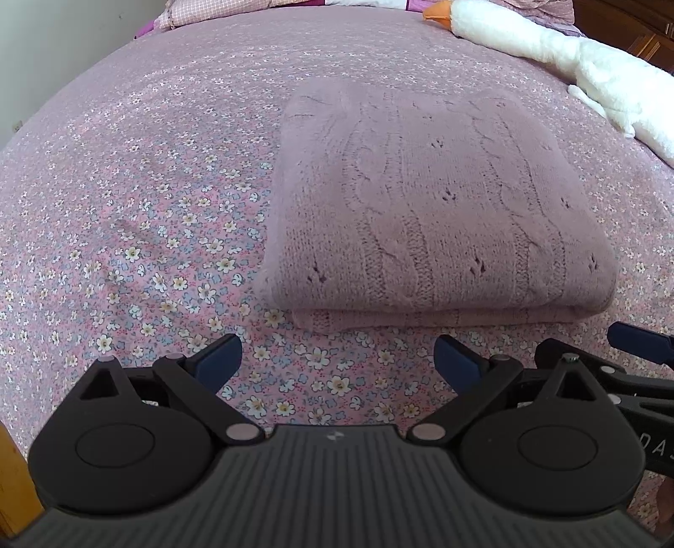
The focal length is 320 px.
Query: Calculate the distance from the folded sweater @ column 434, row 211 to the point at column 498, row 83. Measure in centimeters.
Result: Somewhere around 40.2 cm.
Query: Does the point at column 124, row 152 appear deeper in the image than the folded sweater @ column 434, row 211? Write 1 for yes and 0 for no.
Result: 1
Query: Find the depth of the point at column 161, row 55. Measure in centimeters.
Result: I'd estimate 51.6 cm.
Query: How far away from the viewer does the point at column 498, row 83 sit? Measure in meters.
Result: The depth is 0.389 m.
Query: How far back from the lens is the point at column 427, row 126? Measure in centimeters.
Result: I'd say 20.5 cm.
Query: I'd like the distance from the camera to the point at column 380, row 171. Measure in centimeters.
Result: Roughly 17.3 cm.
